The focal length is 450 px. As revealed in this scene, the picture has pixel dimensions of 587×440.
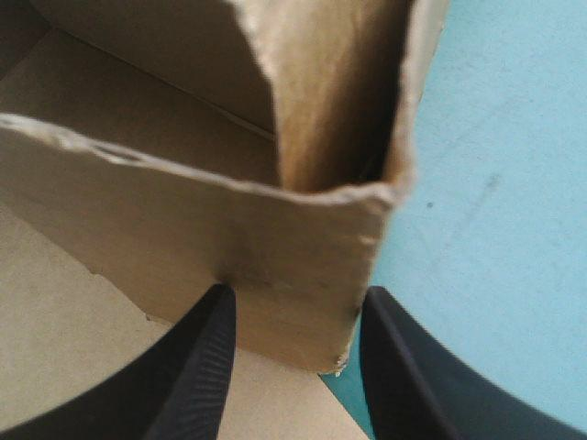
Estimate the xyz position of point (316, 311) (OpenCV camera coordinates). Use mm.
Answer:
(7, 31, 125)

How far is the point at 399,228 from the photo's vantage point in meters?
0.255

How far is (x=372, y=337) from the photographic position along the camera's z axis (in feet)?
0.341

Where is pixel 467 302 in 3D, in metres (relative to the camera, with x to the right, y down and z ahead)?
(0.091, 0.054, 0.239)

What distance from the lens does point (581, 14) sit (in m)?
0.289

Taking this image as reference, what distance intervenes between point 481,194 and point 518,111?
5.9 cm

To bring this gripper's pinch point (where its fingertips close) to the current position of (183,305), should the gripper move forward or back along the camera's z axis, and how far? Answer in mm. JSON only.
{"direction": "forward", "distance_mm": 58}

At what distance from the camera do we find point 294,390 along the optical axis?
9.16 inches

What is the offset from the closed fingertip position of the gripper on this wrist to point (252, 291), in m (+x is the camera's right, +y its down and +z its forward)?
(-0.012, -0.007, 0.003)

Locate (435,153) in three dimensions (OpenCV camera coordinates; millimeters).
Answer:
(84, -27, 268)

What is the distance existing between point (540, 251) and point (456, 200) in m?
0.050

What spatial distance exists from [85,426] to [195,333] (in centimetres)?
3.2

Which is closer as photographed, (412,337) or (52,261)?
(412,337)

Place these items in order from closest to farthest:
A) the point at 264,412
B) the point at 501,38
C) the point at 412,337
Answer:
the point at 412,337, the point at 264,412, the point at 501,38

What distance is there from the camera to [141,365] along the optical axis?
0.079 metres

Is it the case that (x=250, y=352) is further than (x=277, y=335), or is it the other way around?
(x=250, y=352)

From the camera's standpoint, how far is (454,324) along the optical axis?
23.6 centimetres

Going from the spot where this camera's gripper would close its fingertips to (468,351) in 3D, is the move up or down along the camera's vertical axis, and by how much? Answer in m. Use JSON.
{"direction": "down", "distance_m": 0.045}

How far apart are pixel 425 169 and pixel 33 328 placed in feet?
0.790

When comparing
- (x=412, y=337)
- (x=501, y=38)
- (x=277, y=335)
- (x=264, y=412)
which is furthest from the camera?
(x=501, y=38)

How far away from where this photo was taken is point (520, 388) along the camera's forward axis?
0.733 feet

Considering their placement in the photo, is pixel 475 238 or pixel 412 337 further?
pixel 475 238

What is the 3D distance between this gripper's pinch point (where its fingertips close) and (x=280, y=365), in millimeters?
127

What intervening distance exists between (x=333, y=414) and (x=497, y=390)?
171 millimetres

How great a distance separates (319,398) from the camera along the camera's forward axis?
23.0 centimetres

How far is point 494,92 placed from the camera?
277mm

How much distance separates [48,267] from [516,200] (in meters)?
0.271
